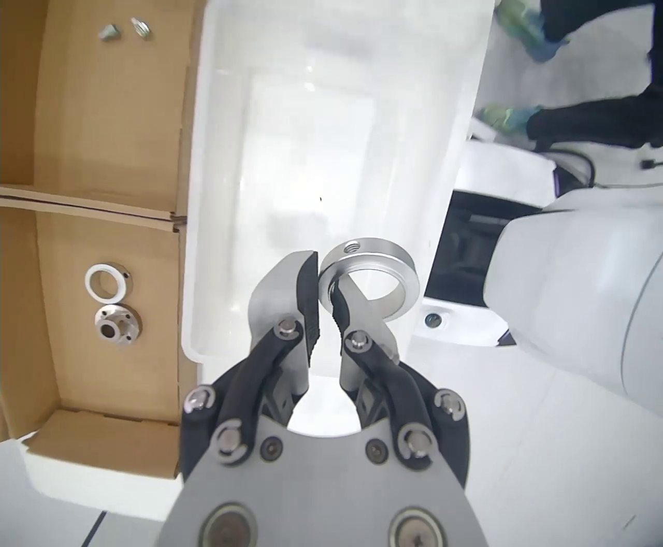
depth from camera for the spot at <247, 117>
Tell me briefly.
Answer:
26.2 cm, roughly.
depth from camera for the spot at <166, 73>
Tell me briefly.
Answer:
24.4 cm, roughly.
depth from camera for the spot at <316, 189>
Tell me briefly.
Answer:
28.6 cm, roughly.
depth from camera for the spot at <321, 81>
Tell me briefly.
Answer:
25.9 cm, roughly.
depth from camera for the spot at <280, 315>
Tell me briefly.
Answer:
9.4 cm, roughly.
